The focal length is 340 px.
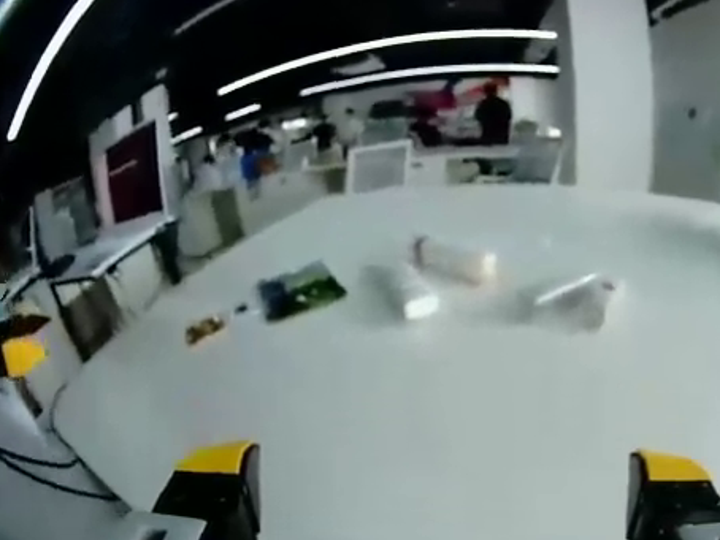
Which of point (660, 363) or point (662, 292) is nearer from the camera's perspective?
point (660, 363)

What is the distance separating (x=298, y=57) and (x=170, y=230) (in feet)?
15.02

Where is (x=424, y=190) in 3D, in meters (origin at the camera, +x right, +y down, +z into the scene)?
(0.206, -0.266, 1.088)

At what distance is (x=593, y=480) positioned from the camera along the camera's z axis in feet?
0.48

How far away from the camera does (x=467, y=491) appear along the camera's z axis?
0.17 m

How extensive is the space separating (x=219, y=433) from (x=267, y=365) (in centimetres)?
9.9

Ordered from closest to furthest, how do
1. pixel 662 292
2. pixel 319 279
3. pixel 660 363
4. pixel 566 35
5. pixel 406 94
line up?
pixel 660 363, pixel 662 292, pixel 319 279, pixel 566 35, pixel 406 94

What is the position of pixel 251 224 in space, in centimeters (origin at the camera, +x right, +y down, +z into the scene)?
(-105.8, -44.8, 312.4)

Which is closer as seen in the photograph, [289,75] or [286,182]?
[286,182]

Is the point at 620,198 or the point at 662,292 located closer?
the point at 662,292

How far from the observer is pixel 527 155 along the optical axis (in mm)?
1968

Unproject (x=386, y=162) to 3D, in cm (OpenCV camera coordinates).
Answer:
(13.8, -64.8, 195.5)

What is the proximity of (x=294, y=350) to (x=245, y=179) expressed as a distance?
305.3 cm

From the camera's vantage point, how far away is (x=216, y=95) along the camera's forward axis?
14.500ft

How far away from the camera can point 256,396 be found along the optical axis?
12.01 inches

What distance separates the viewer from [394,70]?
4.07m

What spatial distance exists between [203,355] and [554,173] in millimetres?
2042

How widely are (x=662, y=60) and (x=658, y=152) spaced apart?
40.34 inches

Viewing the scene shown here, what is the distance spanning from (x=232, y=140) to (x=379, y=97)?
7.671 feet

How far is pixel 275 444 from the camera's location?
245 millimetres

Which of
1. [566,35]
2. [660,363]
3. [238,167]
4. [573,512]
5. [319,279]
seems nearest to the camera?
[573,512]

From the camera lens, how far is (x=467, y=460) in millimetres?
197

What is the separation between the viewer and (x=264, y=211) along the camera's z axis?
118.96 inches
